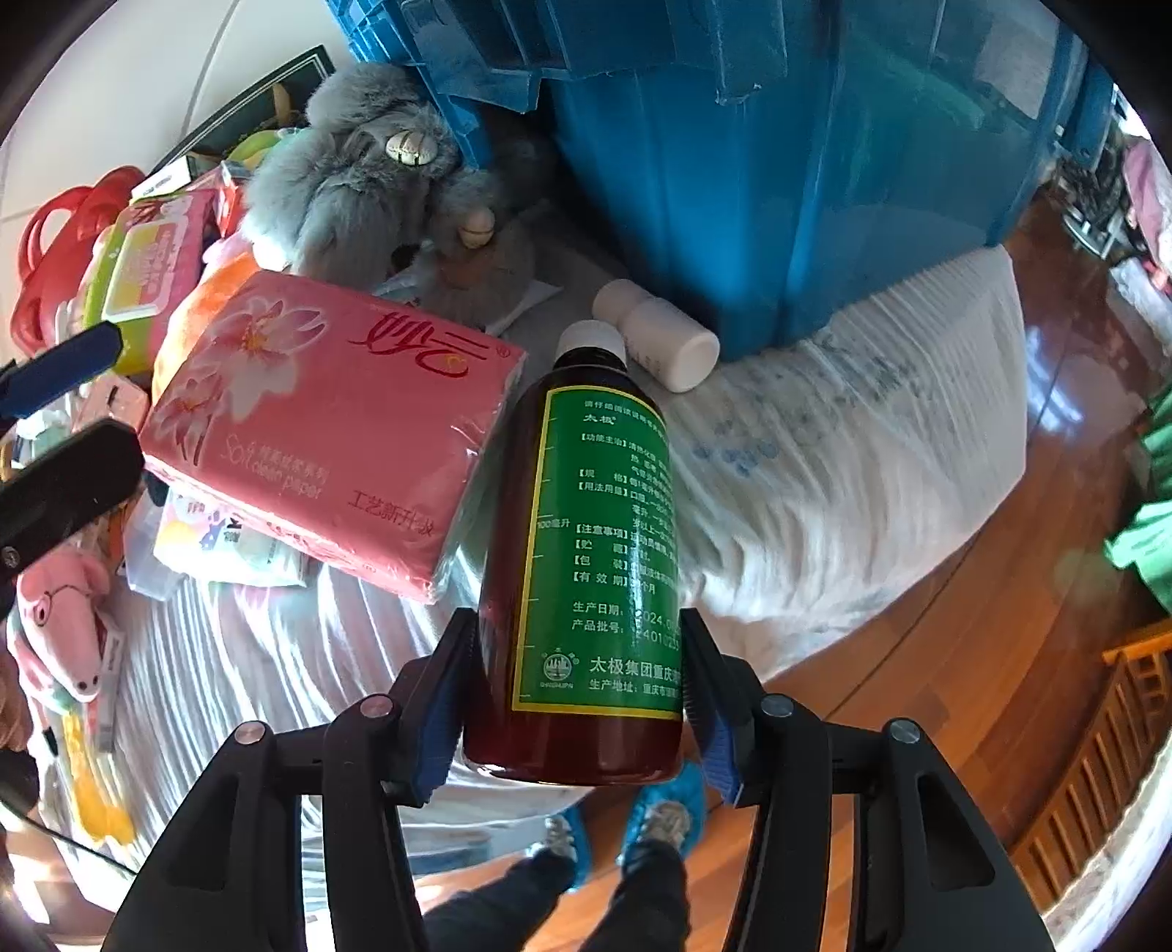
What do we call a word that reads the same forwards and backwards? It is called a palindrome.
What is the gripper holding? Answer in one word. Bottle
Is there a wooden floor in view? Yes, there is.
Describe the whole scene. A black gripper holds a dark brown bottle with a green label above a surface covered in clear plastic. Around it are a pink pack of tissues, a small white bottle, grey furry toys, other colourful items and a large blue plastic container. Below, someone's feet in blue shoe covers stand on a reddish wooden floor.
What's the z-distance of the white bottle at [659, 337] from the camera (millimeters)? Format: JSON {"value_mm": 154}
